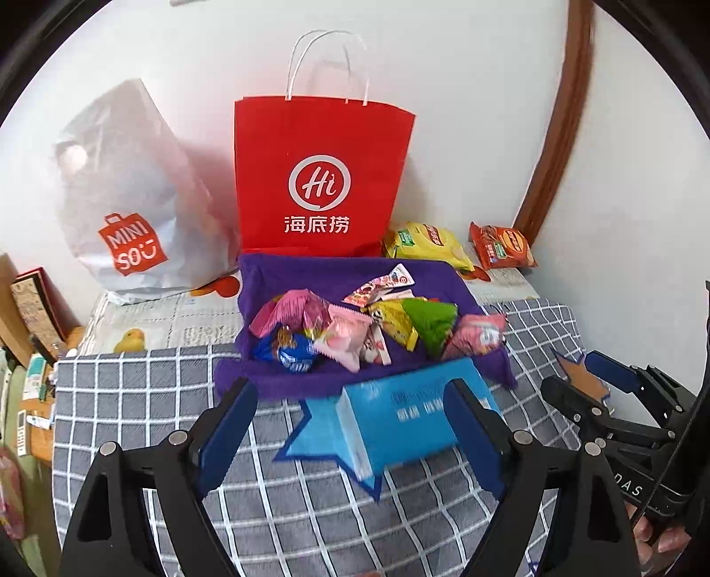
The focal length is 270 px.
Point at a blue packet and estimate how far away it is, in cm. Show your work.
Position in the image: (292, 349)
Opposite edges: (260, 339), (314, 359)
Span in pixels = √((314 − 260)² + (359 − 339)²) = 58 px
Real span ≈ 6.2 cm
Depth = focal length × real span ÷ span in pixels = 270 × 6.2 ÷ 58 = 28.9 cm
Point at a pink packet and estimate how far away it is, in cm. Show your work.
Position in the image: (341, 341)
Opposite edges: (324, 331), (363, 345)
Span in pixels = √((363 − 324)² + (345 − 331)²) = 41 px
Real span ≈ 4.7 cm
Depth = focal length × real span ÷ span in pixels = 270 × 4.7 ÷ 41 = 31.0 cm
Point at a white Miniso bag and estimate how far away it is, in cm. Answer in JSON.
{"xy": [136, 219], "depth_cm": 24.9}
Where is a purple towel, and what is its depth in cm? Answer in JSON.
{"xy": [267, 275], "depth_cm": 39.0}
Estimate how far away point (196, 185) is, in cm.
30.7
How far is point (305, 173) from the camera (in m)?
0.33
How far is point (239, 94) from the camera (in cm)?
30.0
